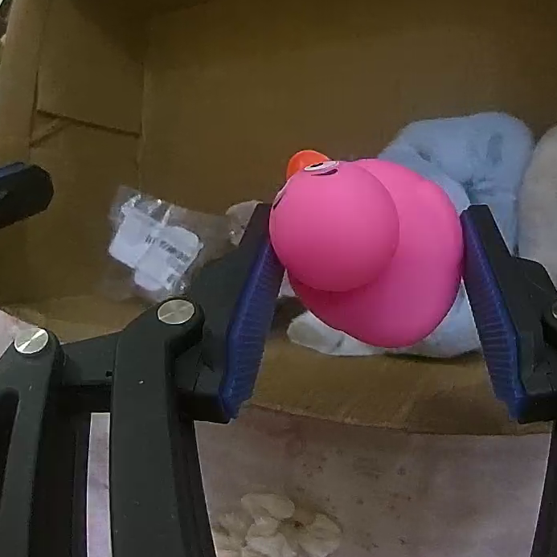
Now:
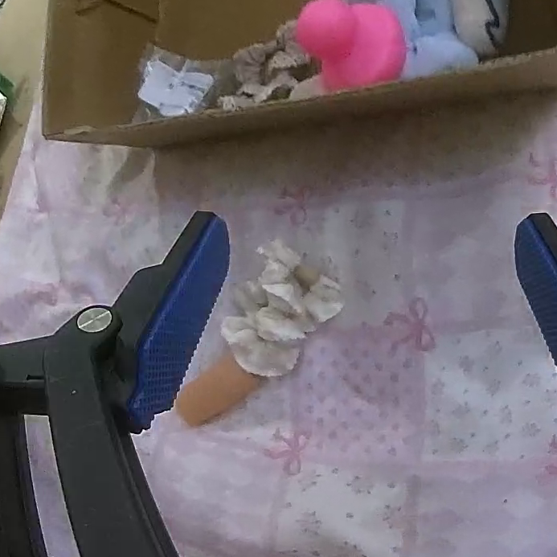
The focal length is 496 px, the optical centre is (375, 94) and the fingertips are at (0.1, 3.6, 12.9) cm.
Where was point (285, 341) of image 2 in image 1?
out of view
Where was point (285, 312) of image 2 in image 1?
out of view
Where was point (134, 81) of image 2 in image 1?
[103, 233]
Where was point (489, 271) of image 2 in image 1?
[510, 548]
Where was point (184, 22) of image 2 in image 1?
[168, 151]
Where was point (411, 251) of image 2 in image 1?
[423, 517]
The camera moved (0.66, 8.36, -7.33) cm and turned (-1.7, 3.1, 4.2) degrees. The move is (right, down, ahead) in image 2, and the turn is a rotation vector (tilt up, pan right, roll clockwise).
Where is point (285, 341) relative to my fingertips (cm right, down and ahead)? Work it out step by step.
In image 1: out of view, so can't triangulate
Depth ≈ 20.5 cm
Right of the camera ≈ -4.1 cm
Down from the camera ≈ 11.4 cm
Offset = (right, down, depth) − fingertips = (-4.1, 11.4, 20.5) − (0.1, 3.6, 12.9) = (-4.2, 7.8, 7.6) cm
Between the fingers? no
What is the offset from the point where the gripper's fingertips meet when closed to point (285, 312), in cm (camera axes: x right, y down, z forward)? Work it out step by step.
In image 1: out of view, so can't triangulate
Depth ≈ 20.7 cm
Right of the camera ≈ -4.1 cm
Down from the camera ≈ 9.9 cm
Offset = (right, down, depth) − fingertips = (-4.1, 9.9, 20.7) − (0.1, 3.6, 12.9) = (-4.2, 6.3, 7.8) cm
Between the fingers? no
